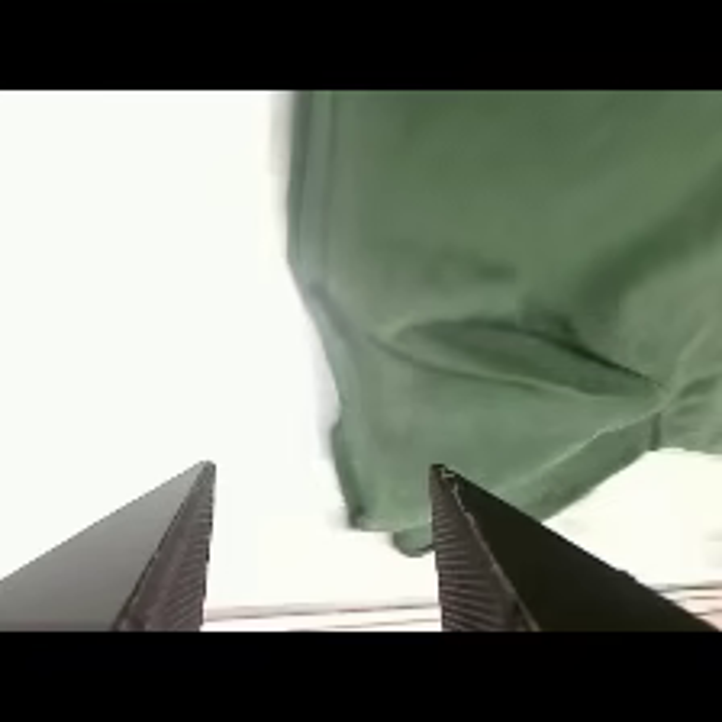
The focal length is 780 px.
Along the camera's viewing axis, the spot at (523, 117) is 22 cm out.
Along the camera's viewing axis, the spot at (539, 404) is 31 cm out.
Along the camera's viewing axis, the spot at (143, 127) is 18 cm out.
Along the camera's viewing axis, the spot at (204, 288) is 22 cm out.
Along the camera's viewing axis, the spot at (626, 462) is 39 cm out.
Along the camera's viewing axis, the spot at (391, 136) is 21 cm out.
